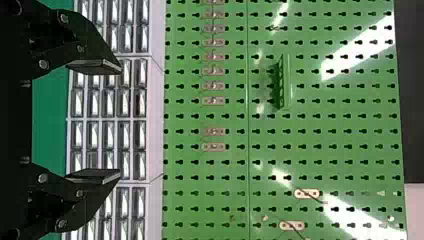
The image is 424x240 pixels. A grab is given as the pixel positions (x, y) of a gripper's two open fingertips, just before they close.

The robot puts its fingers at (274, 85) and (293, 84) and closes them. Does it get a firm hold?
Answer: Yes

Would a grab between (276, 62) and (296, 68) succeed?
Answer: No

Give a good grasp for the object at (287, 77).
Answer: [[274, 80], [293, 82]]

